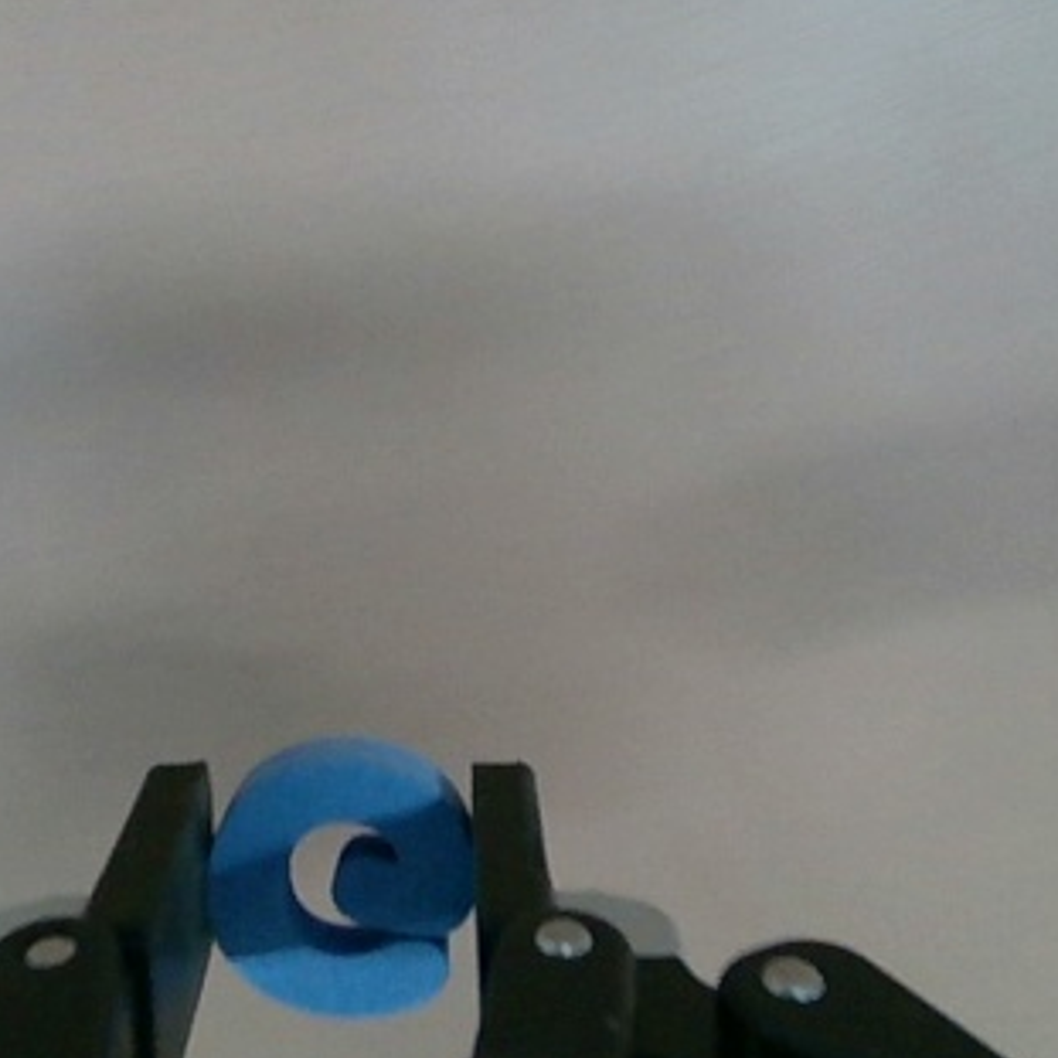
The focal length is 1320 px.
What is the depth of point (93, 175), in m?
0.24
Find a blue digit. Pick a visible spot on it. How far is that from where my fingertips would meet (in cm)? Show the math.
Where the fingertips would meet: at (339, 828), depth ~ 16.4 cm
Blue digit: at (399, 872), depth ~ 14.7 cm
Forward = object depth - fingertip depth = 14.7 - 16.4 = -1.7 cm
Right of the fingertips ~ 0.8 cm
Down from the fingertips ~ -0.1 cm
Straight-line distance = sqrt(forward**2 + right**2 + down**2) = sqrt((-1.7)**2 + 0.8**2 + (-0.1)**2) = 1.9 cm
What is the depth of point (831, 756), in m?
0.24
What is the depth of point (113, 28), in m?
0.23
